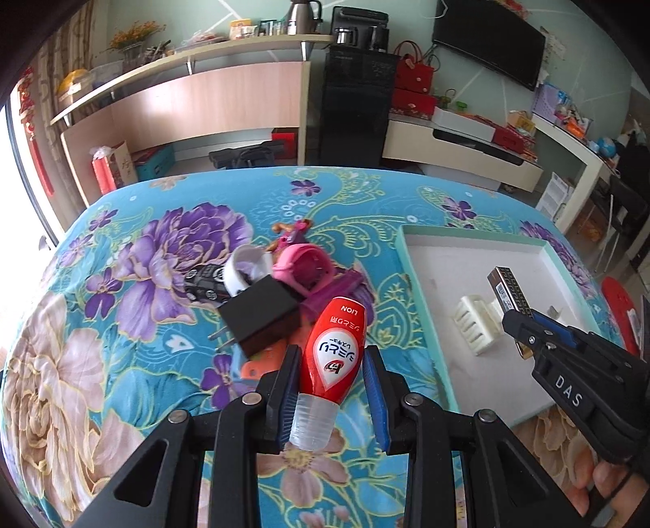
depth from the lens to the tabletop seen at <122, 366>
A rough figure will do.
It's about 164 mm away.
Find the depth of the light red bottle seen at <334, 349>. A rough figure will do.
Its depth is about 110 mm.
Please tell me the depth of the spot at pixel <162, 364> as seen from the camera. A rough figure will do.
174 mm or so.
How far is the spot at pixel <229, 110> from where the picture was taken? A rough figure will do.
About 1022 mm.
